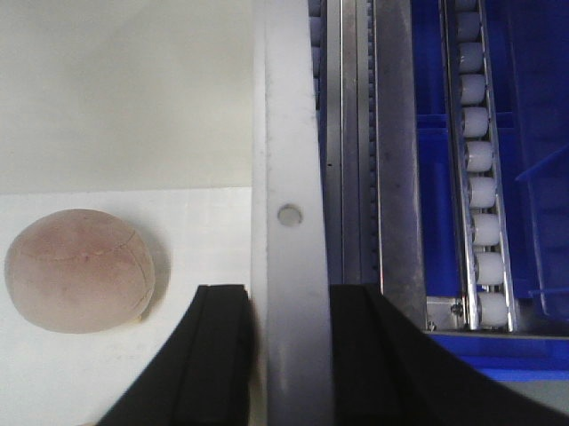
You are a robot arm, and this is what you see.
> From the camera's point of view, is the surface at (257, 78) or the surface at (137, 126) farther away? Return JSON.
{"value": "surface at (137, 126)"}
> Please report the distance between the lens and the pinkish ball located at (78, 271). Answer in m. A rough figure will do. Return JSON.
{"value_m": 0.26}
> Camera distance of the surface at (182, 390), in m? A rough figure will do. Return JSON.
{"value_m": 0.07}
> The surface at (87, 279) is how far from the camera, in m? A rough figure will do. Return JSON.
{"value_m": 0.26}
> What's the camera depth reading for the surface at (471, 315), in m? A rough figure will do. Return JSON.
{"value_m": 0.37}
